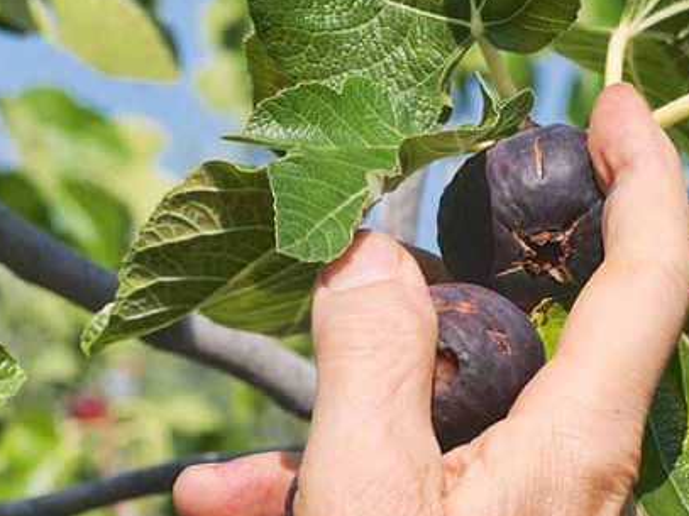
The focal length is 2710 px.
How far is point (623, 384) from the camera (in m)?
0.58
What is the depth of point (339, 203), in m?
0.57
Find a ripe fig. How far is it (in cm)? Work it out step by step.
Position in the image: (525, 217)
Edges: (483, 286), (579, 131)
Apparent size = √((579 − 483)² + (286 − 131)²) = 182 px
Actual size ≈ 4.2 cm
Distance from the camera = focal length × actual size / apparent size = 2710 × 4.2 / 182 = 62.5 cm
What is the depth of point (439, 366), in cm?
59.2
